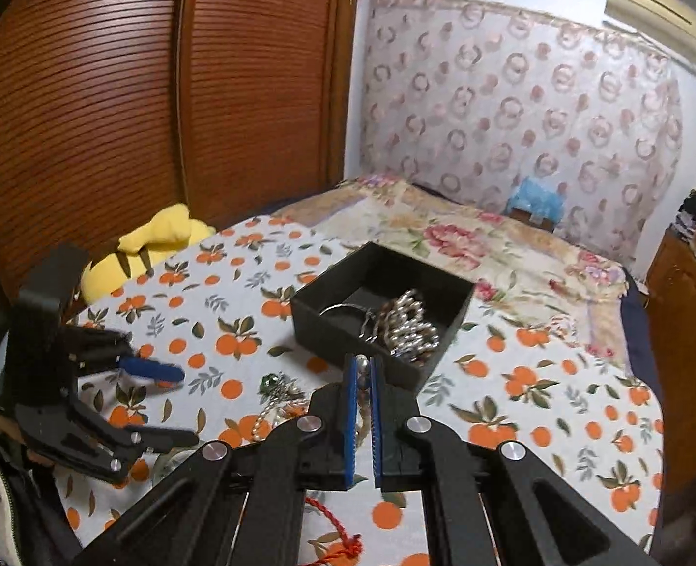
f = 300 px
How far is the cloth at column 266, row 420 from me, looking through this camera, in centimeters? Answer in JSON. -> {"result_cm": 22.1}
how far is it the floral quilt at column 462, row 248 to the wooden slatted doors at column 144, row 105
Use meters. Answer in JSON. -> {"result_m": 1.171}
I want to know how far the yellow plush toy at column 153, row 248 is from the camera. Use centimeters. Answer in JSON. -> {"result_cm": 61.7}
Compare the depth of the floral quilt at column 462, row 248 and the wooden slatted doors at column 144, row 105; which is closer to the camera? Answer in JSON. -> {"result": "wooden slatted doors"}
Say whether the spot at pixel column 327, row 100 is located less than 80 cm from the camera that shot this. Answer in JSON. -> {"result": false}
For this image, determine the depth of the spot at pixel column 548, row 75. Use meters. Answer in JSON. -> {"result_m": 1.232}
